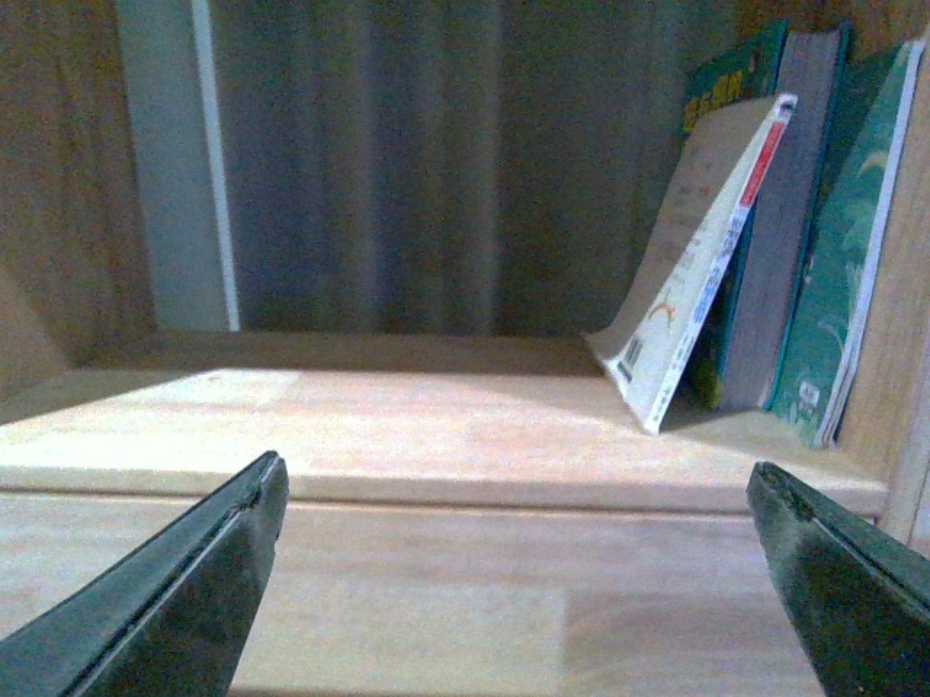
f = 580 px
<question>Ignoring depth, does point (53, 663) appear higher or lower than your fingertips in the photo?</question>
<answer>Point (53, 663) is lower in the photo.</answer>
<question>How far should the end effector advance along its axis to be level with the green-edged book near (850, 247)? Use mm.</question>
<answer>Approx. 236 mm.</answer>
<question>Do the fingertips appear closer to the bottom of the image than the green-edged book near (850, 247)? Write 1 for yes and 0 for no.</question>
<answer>1.</answer>
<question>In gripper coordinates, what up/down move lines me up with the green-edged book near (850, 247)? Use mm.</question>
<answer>It's 41 mm down in the gripper's frame.</answer>
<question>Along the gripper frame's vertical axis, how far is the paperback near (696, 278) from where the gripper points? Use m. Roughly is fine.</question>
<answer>It's 0.07 m down.</answer>
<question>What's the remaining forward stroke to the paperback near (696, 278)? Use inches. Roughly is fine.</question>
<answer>About 10 in.</answer>
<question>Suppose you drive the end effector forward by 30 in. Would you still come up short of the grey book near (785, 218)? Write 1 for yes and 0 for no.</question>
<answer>0</answer>
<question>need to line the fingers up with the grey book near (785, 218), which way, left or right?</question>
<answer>The answer is right.</answer>
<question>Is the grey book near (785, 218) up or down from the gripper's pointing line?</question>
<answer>It's down.</answer>
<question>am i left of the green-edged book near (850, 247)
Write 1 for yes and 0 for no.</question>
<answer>1</answer>
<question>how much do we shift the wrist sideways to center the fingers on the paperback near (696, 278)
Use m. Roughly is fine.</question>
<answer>Close to 0.13 m to the right.</answer>
